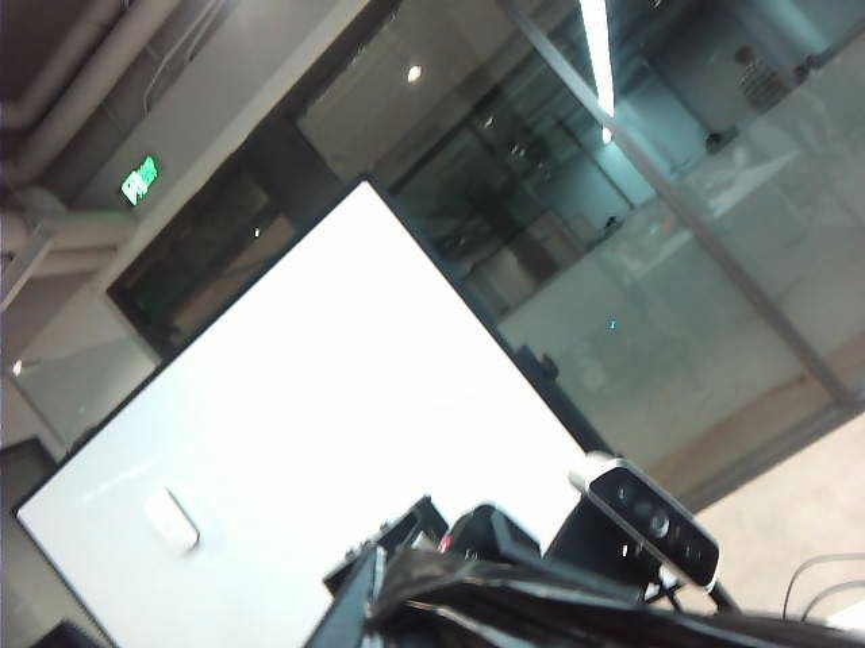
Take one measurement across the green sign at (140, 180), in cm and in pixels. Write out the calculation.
Physical size ~ 21.6 cm
Edge pixels: (126, 195), (156, 165)
Apparent size = sqrt((156 - 126)**2 + (195 - 165)**2) = 42 px
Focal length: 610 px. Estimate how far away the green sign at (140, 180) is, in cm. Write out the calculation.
Depth = focal length * physical size / apparent size = 610 * 21.6 / 42 = 313.7 cm
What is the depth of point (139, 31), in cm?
249.4
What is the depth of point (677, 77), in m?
2.711
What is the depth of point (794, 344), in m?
2.625
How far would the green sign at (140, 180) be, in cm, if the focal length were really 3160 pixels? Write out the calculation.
Depth = focal length * physical size / apparent size = 3160 * 21.6 / 42 = 1625.1 cm
